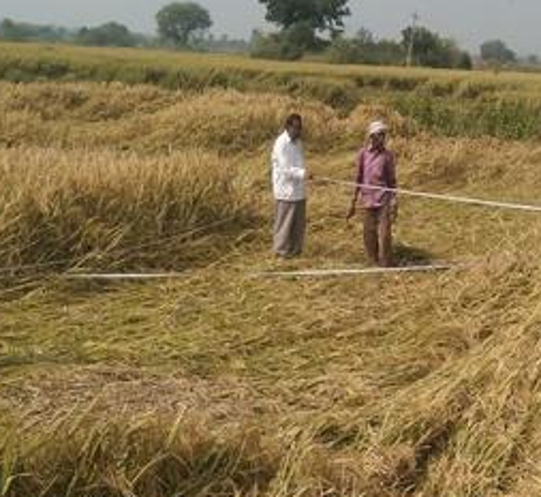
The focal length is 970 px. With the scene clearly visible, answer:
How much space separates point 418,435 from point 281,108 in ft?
48.4

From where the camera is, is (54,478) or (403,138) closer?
(54,478)

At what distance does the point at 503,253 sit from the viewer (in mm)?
7423

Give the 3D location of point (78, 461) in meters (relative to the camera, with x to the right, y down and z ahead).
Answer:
(-0.72, 0.80, 3.87)

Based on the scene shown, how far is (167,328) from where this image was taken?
6.81 metres

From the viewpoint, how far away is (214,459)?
4104 millimetres

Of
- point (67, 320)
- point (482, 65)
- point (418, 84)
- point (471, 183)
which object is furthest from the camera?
point (482, 65)

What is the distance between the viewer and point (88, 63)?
3391 cm

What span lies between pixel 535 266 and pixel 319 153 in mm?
11164

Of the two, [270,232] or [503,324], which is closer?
[503,324]

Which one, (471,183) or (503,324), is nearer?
(503,324)

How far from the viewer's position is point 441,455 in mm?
4564

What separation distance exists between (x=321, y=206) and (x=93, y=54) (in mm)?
30647

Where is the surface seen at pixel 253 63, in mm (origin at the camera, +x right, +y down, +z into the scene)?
(-602, -6878, 35970)

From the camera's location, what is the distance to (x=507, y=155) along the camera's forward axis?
57.9ft

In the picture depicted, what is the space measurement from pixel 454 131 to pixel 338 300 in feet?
46.8

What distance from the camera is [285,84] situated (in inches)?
1132

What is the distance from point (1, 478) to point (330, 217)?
7762 millimetres

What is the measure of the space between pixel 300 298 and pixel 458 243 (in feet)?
10.4

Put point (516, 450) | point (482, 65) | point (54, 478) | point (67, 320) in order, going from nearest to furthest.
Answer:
1. point (54, 478)
2. point (516, 450)
3. point (67, 320)
4. point (482, 65)

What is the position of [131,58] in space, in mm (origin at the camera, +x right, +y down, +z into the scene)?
(-5188, -7204, 37361)

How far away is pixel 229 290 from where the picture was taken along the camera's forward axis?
7929 millimetres

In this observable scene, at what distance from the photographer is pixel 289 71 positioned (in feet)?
104
